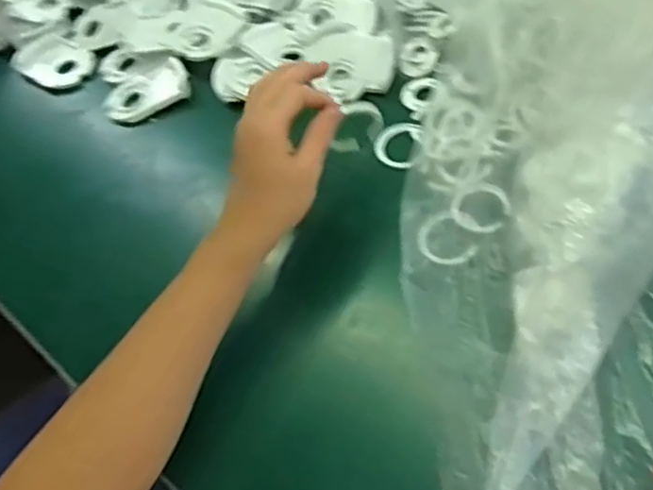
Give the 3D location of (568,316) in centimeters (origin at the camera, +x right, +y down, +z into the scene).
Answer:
(17.3, 5.2, 45.5)

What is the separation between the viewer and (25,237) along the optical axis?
2.286 feet

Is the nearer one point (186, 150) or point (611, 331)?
point (611, 331)

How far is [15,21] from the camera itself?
0.820 m

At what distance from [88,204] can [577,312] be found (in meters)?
0.459

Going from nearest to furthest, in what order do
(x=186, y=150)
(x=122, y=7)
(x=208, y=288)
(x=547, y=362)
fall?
(x=547, y=362) → (x=208, y=288) → (x=186, y=150) → (x=122, y=7)

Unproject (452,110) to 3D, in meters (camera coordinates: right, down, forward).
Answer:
(0.120, -0.126, 0.604)

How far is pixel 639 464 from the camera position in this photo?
41.2 centimetres

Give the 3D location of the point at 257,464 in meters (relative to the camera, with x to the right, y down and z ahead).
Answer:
(-0.041, 0.149, 0.500)

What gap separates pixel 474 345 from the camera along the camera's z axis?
48.6 cm

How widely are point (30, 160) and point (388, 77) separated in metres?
0.375

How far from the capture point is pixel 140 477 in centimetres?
47.6

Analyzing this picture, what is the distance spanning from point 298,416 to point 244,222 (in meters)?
0.143

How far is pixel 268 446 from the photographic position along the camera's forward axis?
0.499 m

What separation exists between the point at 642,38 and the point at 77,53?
0.618 m

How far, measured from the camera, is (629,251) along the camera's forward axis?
45.3cm

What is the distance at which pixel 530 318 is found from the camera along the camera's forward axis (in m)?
0.455

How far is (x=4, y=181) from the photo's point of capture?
29.22 inches

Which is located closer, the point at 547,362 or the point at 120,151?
the point at 547,362

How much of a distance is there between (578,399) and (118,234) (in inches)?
16.40

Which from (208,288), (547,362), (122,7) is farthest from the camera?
(122,7)

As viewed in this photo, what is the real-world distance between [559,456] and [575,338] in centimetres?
7.9
